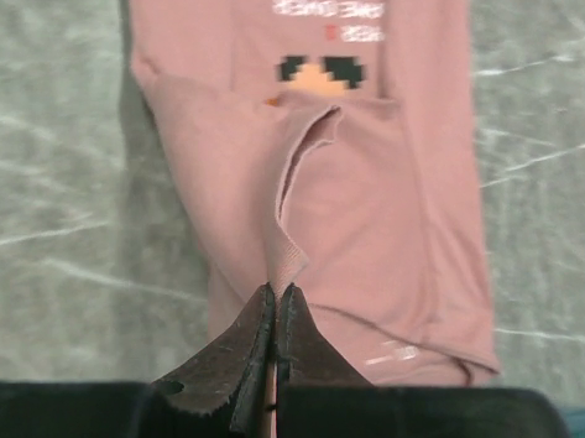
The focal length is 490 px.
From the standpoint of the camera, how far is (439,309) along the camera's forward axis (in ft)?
1.444

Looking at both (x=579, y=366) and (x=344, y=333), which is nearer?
(x=344, y=333)

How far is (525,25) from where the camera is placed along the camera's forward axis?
0.512m

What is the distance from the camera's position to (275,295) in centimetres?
13.4

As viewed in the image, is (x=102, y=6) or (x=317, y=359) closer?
(x=317, y=359)

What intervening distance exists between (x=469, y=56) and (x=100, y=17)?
1.085 ft

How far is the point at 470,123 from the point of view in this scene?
1.529ft

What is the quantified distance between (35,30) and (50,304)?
18.2 centimetres

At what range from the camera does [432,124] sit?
17.54 inches

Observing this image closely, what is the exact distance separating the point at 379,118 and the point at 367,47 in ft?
0.208

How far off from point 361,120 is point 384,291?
0.147 metres

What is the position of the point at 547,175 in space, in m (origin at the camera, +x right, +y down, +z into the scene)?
(0.270, -0.046, 0.513)

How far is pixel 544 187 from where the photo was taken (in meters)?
0.510

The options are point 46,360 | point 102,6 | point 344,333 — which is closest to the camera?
point 46,360

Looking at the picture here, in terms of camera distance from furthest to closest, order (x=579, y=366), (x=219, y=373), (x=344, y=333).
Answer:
(x=579, y=366)
(x=344, y=333)
(x=219, y=373)

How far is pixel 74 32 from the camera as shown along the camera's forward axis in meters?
0.336

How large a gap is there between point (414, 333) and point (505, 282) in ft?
0.397

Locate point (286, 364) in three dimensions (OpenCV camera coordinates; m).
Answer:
(-0.001, 0.026, 0.086)

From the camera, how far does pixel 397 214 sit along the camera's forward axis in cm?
42.7

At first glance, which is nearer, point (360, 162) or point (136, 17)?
point (136, 17)

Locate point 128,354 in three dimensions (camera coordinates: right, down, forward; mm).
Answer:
(-114, 94, 335)

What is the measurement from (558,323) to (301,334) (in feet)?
1.647

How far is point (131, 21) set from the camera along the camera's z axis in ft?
1.152
